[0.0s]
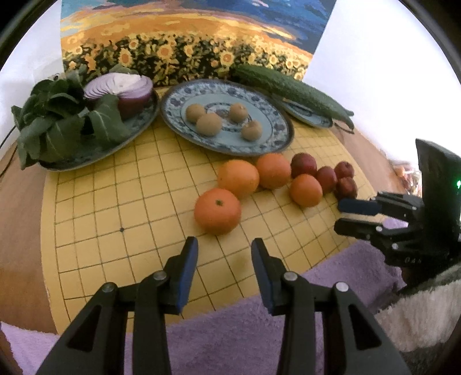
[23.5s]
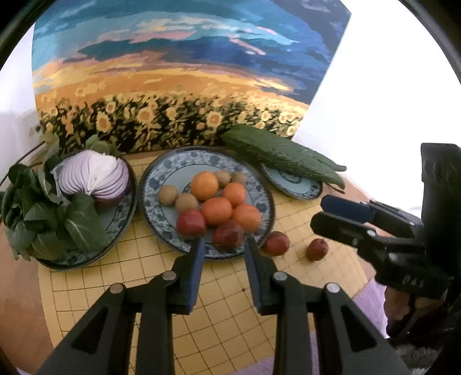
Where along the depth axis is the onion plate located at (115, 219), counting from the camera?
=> About 16.9 centimetres from the camera.
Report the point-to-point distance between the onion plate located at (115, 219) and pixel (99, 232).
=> 3.6 centimetres
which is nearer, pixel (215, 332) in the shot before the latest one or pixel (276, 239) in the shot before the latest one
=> Pixel (215, 332) in the shot before the latest one, it seems.
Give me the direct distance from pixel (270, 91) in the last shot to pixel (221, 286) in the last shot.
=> Roughly 30.2 centimetres.
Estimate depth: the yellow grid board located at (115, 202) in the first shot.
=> 13.1 centimetres.
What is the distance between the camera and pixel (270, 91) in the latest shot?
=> Approximately 25.7 centimetres.
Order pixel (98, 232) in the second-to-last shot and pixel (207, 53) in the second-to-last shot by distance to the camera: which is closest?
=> Pixel (98, 232) in the second-to-last shot, it seems.
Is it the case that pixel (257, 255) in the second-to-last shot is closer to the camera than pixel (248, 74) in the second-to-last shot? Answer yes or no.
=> yes
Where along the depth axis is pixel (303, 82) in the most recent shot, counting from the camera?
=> That's 25.9 centimetres.
